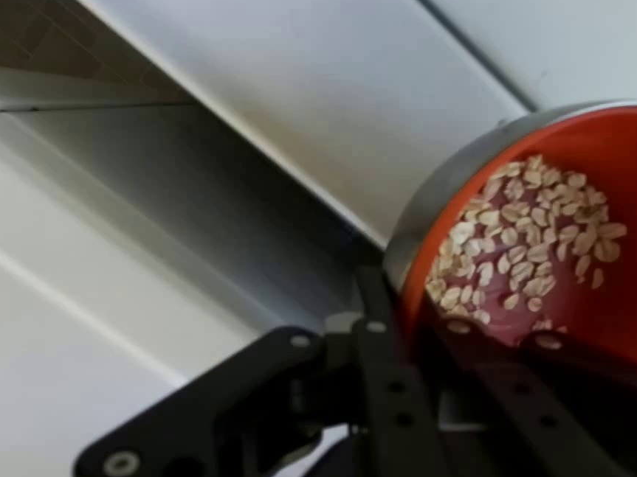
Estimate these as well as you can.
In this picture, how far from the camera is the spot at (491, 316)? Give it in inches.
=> The spot at (491, 316) sits about 8.1 in away.
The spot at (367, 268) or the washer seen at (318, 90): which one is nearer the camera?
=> It's the spot at (367, 268).
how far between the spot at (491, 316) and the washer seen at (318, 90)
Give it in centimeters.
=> roughly 10.8 cm
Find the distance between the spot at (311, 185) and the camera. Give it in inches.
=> 8.6 in.
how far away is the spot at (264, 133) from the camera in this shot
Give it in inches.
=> About 8.3 in from the camera.
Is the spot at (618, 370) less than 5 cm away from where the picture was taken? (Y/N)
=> N.
